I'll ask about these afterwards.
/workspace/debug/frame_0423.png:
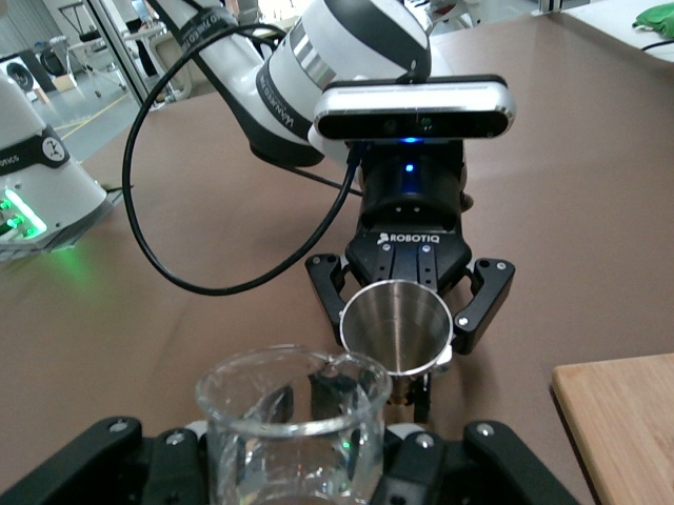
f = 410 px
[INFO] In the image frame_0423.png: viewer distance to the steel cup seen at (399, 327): 18.8 centimetres
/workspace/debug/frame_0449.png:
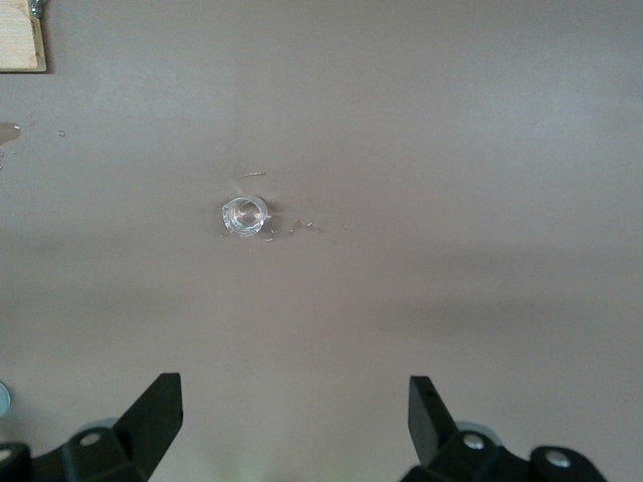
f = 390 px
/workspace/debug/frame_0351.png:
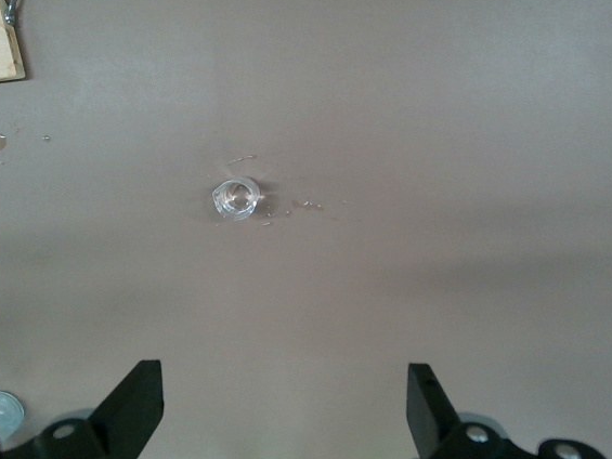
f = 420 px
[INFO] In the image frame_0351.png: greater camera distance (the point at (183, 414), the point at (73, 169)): the point at (183, 414)
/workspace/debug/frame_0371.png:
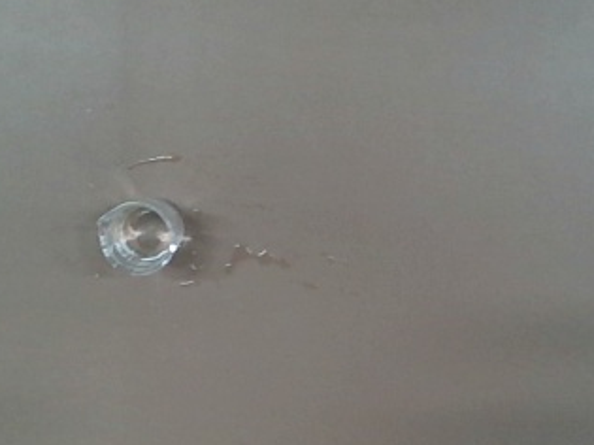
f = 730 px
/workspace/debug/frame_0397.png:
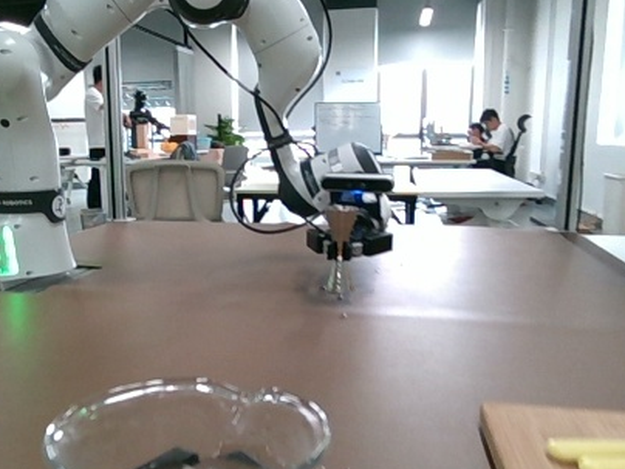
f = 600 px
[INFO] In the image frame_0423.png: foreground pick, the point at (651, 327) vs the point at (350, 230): the point at (651, 327)
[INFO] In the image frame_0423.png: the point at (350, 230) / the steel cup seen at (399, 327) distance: 30.4 centimetres
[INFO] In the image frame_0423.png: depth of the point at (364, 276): 21.7 centimetres
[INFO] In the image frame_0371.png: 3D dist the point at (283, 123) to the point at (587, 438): 34.0 centimetres
